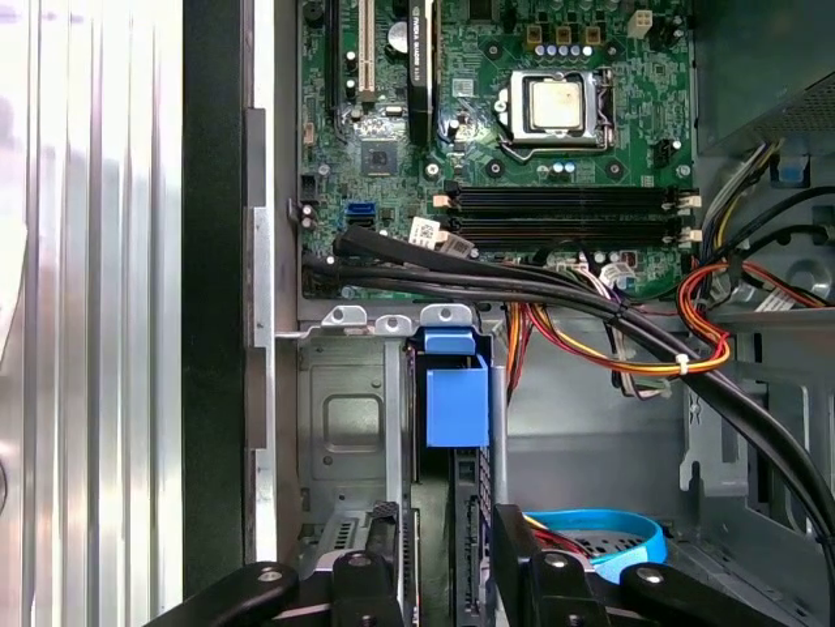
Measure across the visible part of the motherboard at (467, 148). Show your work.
True size ≈ 24.4 cm
Edges: (300, 148), (692, 148)
Size in pixels = 692 − 300 = 392 px
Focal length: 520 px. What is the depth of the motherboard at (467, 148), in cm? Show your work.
Distance = focal length × true size / size in pixels = 520 × 24.4 / 392 = 32.4 cm
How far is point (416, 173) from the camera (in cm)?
31.5
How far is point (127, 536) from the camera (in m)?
0.325
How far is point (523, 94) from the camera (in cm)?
31.4
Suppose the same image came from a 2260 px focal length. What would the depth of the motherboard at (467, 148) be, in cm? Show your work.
Distance = focal length × true size / size in pixels = 2260 × 24.4 / 392 = 140.7 cm
